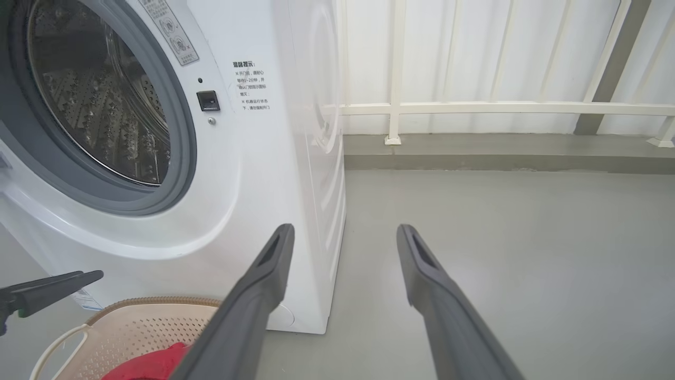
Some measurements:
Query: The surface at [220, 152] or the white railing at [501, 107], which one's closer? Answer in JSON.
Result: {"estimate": "surface at [220, 152]"}
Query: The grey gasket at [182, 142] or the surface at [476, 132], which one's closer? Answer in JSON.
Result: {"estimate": "grey gasket at [182, 142]"}
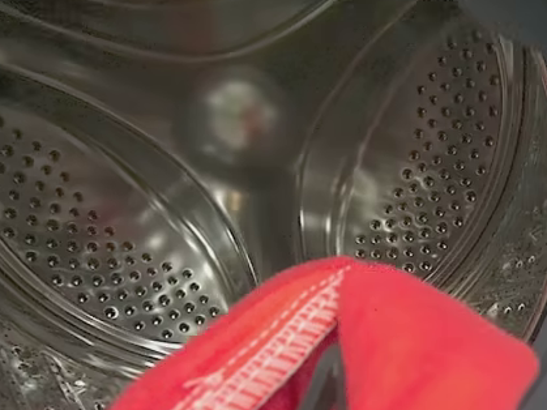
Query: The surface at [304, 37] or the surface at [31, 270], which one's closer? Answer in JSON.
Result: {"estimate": "surface at [304, 37]"}
